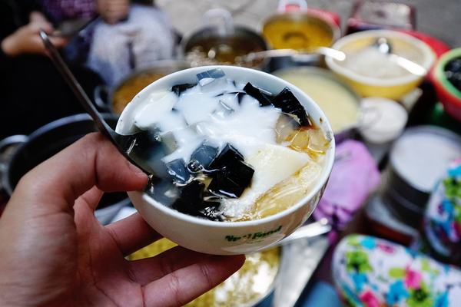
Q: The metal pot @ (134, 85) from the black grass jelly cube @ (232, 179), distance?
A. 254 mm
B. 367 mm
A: B
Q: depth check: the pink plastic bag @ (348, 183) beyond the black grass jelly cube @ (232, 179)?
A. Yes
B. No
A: A
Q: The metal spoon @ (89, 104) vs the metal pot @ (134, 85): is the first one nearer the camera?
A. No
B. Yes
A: B
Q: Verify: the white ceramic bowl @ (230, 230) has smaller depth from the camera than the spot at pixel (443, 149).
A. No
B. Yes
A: B
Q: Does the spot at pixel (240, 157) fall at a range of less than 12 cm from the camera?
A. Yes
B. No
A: B
